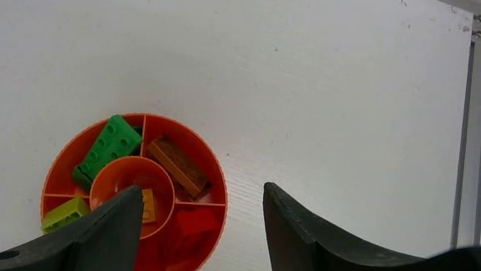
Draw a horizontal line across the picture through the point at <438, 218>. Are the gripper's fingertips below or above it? The gripper's fingertips appear above the point at <438, 218> in the picture.
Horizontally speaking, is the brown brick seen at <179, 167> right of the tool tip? No.
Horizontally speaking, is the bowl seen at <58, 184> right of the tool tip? No.
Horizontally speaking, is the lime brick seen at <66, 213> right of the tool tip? No.
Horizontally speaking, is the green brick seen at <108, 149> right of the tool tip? No.
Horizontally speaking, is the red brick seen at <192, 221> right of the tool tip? No.
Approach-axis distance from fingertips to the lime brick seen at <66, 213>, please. Close to 4.1 cm.
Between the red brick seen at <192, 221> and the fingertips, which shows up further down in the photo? The red brick seen at <192, 221> is further down in the photo.
